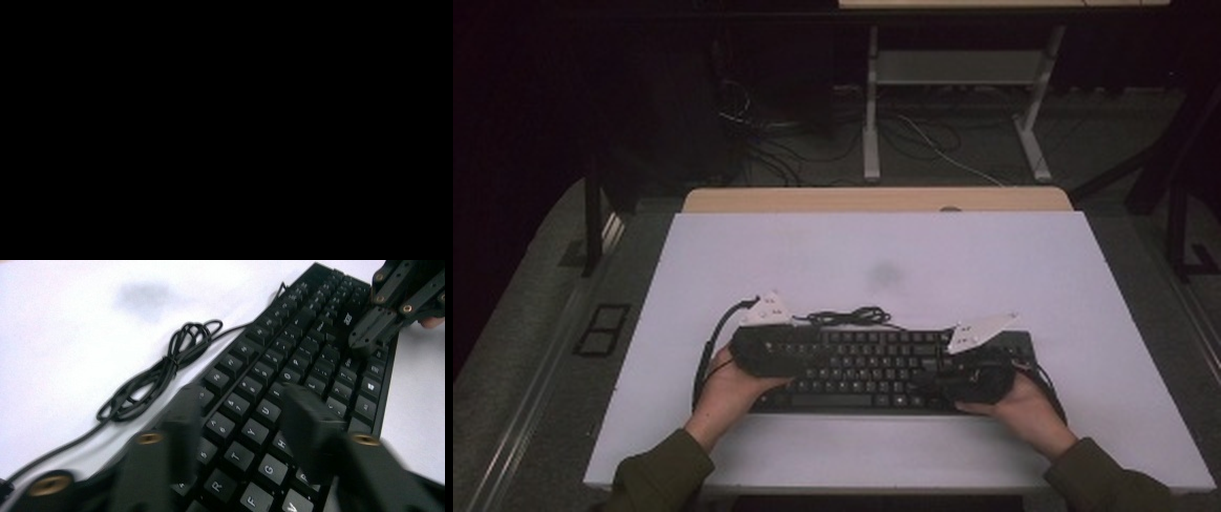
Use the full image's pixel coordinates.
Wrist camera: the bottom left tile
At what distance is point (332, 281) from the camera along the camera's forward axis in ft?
0.935

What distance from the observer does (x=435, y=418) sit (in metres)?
0.190

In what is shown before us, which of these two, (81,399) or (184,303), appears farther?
(184,303)

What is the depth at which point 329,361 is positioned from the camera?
0.190m

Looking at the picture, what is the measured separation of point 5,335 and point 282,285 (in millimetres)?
275

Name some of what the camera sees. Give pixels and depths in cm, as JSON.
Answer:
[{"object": "keyboard", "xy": [294, 365], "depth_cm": 18.0}]

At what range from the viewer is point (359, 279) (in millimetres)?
303

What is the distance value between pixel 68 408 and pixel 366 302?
325mm

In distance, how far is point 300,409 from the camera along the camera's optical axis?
83 mm

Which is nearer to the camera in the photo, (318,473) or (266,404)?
(318,473)

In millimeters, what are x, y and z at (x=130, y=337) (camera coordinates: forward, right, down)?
(206, -83, -44)

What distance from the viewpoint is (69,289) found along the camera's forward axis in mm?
239

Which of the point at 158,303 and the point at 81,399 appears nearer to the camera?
the point at 81,399

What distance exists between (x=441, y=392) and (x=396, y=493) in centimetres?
23.0

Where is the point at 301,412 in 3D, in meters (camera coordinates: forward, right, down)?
(0.082, 0.028, 0.010)

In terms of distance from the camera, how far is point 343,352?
20.6 centimetres

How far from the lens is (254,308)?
0.832 ft

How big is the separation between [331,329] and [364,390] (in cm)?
7.2
